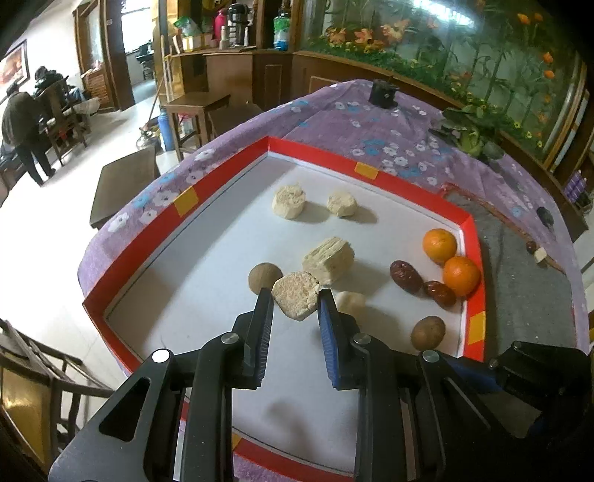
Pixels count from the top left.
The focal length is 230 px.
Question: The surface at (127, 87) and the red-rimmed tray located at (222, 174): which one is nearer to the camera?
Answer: the red-rimmed tray located at (222, 174)

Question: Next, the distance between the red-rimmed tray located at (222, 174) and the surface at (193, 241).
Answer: 7.6 cm

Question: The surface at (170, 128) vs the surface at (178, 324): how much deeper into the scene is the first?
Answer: 120.3 cm

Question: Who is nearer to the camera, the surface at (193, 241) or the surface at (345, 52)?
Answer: the surface at (193, 241)

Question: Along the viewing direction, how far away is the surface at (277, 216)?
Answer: 20.2 cm

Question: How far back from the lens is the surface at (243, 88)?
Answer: 123.2 cm

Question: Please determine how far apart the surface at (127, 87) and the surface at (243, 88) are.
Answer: 257.4 cm

